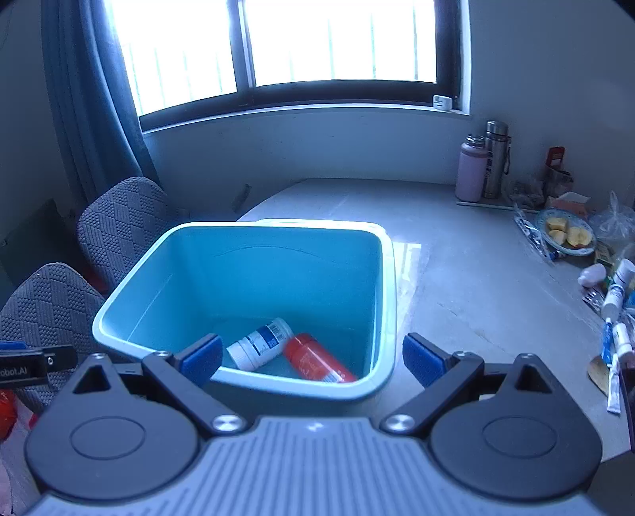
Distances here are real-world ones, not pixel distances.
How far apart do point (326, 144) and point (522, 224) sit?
631 millimetres

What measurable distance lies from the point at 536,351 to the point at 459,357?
44.6 cm

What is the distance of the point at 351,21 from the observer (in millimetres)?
744

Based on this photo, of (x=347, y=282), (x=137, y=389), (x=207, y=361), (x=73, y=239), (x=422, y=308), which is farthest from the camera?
(x=73, y=239)

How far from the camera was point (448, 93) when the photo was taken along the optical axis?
2.603ft

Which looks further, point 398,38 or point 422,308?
point 398,38

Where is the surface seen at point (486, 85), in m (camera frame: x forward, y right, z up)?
(0.636, 0.502, 0.524)

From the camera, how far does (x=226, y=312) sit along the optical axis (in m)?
0.477

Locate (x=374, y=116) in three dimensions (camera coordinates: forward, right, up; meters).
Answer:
(0.797, 0.179, 0.444)

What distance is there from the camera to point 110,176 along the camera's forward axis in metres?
0.910

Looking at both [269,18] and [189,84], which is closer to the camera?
[269,18]

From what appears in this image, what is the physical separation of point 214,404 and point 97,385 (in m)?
0.043

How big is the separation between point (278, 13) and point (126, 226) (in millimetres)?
897

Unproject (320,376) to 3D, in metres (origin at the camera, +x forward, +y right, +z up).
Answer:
(0.340, 0.006, -0.135)

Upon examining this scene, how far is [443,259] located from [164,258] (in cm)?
52.6

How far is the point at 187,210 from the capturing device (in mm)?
1067

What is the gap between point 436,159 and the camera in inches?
32.55

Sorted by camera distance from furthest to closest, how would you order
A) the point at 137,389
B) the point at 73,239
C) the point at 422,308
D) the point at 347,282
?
the point at 73,239
the point at 422,308
the point at 347,282
the point at 137,389

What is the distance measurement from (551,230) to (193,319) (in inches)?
34.46

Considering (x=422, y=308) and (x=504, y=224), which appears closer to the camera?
(x=422, y=308)

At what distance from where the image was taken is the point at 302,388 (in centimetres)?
19.8

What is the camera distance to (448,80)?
765 millimetres

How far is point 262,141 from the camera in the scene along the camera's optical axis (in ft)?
3.002
